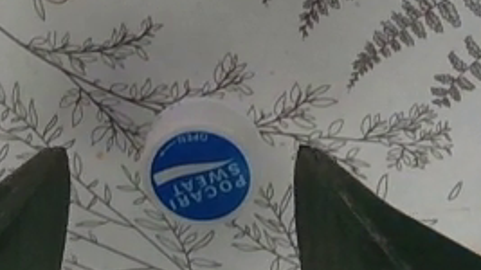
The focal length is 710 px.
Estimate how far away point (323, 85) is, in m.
0.178
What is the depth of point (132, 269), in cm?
20.1
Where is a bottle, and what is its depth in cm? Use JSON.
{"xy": [197, 161], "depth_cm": 17.1}
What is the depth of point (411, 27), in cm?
17.2
